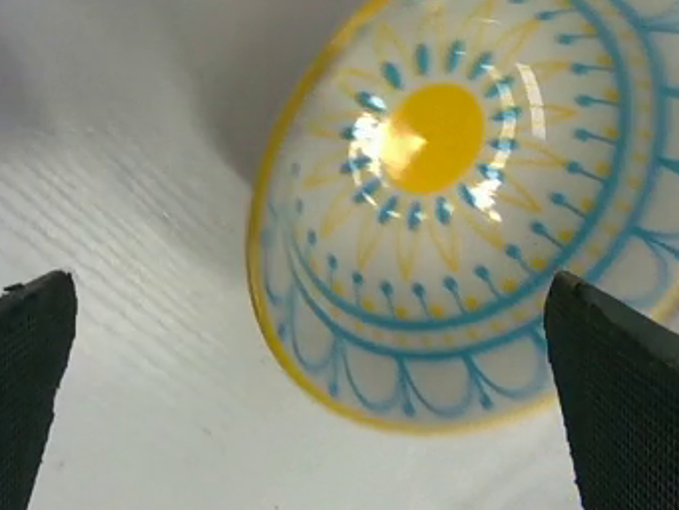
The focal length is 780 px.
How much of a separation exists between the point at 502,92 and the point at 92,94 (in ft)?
0.35

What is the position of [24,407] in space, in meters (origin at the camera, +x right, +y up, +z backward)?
(-0.053, -0.026, -0.133)

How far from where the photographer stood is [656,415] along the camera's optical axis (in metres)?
0.10

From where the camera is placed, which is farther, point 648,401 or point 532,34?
point 532,34

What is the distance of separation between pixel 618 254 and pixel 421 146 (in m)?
0.06

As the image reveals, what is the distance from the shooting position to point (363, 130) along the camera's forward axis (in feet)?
0.67

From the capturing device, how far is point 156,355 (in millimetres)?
225

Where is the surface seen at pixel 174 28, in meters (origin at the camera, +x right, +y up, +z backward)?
(-0.040, 0.055, -0.187)

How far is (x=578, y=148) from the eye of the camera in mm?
210

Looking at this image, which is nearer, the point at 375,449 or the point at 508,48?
the point at 508,48

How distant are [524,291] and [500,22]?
7.3cm

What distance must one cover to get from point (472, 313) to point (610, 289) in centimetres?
3.7

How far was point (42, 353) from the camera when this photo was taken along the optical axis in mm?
140

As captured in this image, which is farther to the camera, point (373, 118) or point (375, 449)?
point (375, 449)

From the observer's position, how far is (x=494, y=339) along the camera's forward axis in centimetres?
21.0

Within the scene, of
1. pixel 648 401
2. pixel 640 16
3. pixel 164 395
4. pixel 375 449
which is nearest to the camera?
pixel 648 401

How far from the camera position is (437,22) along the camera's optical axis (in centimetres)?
19.5

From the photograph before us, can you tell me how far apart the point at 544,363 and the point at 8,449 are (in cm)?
13.0

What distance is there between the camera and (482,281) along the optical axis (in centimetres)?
21.8

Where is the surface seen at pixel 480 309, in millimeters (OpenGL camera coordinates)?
(39, -15, -215)

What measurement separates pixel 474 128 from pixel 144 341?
0.361 feet

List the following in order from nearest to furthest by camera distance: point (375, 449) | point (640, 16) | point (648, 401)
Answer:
point (648, 401), point (640, 16), point (375, 449)

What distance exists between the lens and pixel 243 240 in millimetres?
219
